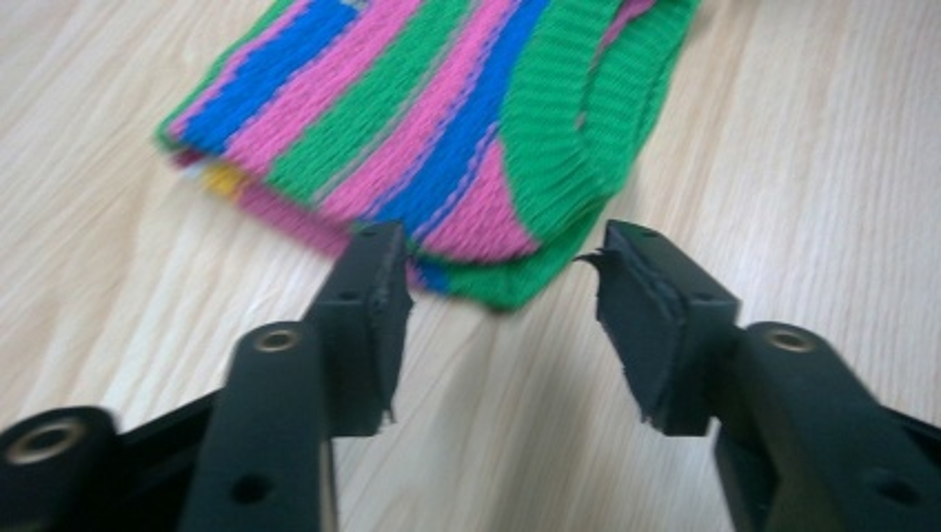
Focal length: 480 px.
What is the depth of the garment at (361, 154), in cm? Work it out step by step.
Physical size ≈ 15.1 cm
Opposite edges: (176, 154), (635, 154)
Size in the image = 635 - 176 = 459 px
Distance = focal length · physical size / size in the image = 480 · 15.1 / 459 = 15.8 cm
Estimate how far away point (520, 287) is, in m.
0.137
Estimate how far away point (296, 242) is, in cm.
14.9
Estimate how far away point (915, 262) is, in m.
0.135
